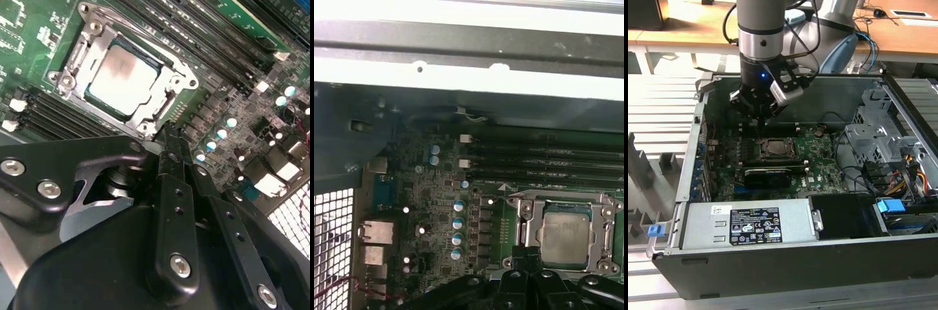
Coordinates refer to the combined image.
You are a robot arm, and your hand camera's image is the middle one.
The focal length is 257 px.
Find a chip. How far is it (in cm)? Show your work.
Position in the image: (565, 238)
Edges: (563, 263), (567, 212)
Span in pixels = √((567 - 563)² + (263 - 212)²) = 51 px
Actual span ≈ 4.4 cm
Depth = focal length · actual span / span in pixels = 257 · 4.4 / 51 = 22.2 cm
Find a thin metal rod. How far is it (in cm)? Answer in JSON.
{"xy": [561, 192], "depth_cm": 22.2}
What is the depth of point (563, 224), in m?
0.21
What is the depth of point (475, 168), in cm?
22.0
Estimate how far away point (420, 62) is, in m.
0.07
